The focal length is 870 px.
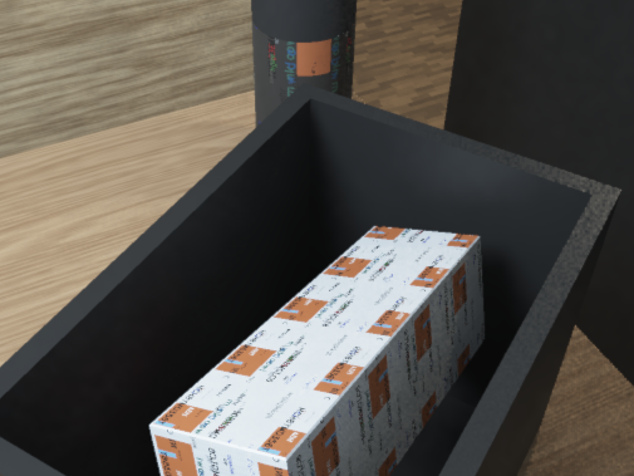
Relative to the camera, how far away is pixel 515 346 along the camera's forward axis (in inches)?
15.38

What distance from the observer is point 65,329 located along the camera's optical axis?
1.288ft

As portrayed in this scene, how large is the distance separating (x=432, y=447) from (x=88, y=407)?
0.268 m

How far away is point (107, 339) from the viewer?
0.423 metres

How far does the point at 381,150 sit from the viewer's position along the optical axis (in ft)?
1.728

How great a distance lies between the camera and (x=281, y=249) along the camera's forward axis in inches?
22.67

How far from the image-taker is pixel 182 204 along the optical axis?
0.457 m

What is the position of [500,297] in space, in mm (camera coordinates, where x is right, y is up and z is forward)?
(116, -37, 550)

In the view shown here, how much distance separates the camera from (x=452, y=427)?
24.25 inches

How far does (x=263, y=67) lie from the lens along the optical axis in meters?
0.737

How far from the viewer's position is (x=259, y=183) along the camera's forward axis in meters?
0.511

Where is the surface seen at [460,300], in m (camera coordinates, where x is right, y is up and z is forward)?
(0.079, -0.035, 0.478)

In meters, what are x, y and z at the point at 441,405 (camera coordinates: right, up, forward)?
(0.090, -0.122, 0.630)

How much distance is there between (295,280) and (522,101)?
452 millimetres

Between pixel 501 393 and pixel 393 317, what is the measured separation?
70 mm
